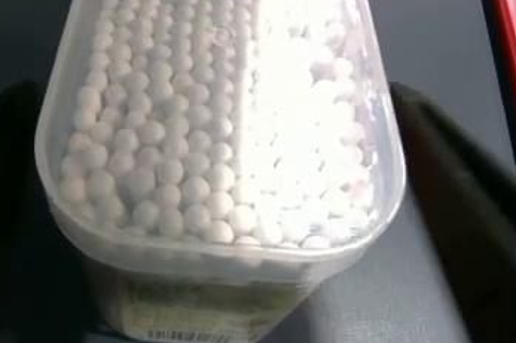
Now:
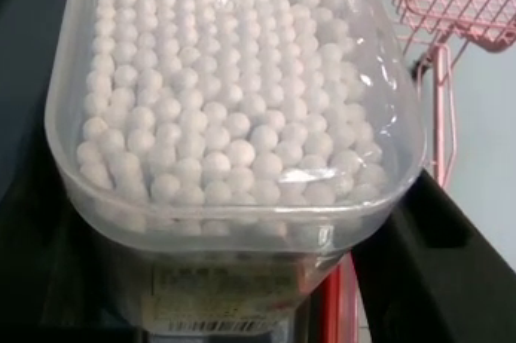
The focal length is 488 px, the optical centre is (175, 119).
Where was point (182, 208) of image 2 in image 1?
moved
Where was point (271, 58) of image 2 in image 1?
moved
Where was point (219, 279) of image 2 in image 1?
on the gripper
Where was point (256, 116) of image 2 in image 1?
moved
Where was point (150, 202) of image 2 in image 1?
moved
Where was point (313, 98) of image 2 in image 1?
moved
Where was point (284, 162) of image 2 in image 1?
moved
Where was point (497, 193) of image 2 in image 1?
out of view
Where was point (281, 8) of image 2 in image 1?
moved
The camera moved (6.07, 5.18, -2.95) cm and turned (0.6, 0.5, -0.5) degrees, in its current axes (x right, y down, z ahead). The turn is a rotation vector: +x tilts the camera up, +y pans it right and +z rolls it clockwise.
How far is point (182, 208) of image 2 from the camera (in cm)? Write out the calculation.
In image 1: it moved, so can't triangulate
Depth by eye: about 7.9 cm
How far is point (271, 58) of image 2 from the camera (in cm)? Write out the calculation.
In image 1: it moved, so can't triangulate
Depth by eye: about 9.7 cm
